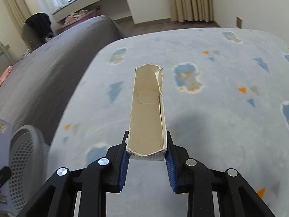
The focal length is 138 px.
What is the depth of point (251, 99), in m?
0.186
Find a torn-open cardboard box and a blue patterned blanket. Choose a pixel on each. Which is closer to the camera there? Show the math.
Torn-open cardboard box: at (148, 113), depth ≈ 11.0 cm
Blue patterned blanket: at (224, 109), depth ≈ 19.1 cm
Compare the depths: 11.0 < 19.1
Answer: torn-open cardboard box
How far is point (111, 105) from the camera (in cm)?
25.2
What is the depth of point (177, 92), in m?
0.235
